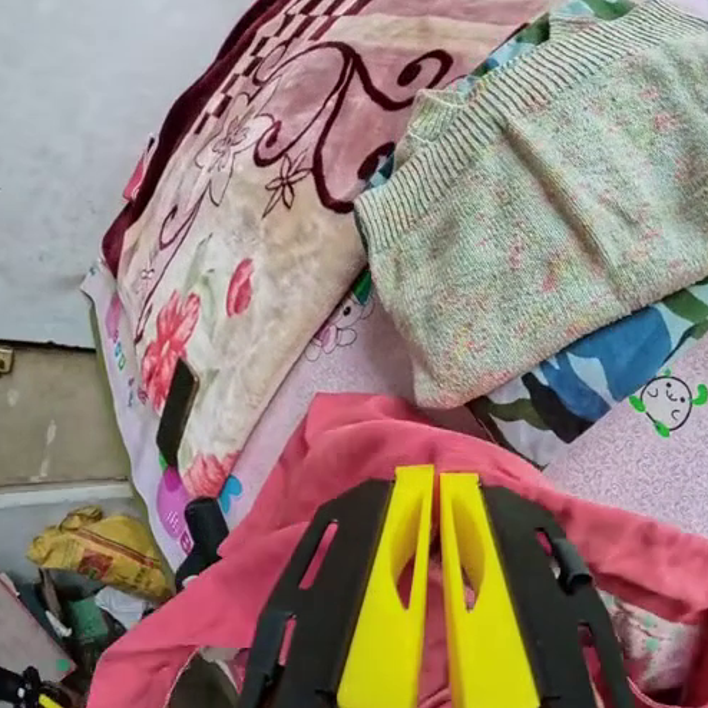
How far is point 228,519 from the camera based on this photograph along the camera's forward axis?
1.999 feet

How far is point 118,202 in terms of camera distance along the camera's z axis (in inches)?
58.61

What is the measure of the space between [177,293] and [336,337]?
1.634 feet

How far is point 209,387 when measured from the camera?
2.118ft

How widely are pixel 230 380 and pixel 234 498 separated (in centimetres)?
18.9

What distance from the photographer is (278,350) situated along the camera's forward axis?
570 mm

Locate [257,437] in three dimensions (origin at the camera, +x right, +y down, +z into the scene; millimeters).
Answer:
(-149, 121, 602)

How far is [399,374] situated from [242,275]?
35.9 cm

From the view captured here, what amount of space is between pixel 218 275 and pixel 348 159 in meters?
0.331

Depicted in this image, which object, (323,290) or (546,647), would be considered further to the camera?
(323,290)

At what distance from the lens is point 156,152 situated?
3.971ft

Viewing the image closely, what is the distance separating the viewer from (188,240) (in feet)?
2.896

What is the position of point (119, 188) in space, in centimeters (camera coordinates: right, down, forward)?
(-93.5, -69.4, 146.0)

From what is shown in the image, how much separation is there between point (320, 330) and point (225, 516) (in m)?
0.345

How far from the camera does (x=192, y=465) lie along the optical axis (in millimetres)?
642

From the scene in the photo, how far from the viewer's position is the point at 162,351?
83.0 cm

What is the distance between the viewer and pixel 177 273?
34.50 inches

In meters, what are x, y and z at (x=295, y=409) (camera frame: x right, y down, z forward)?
(-0.081, 0.073, 0.553)

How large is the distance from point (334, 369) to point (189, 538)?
455 mm
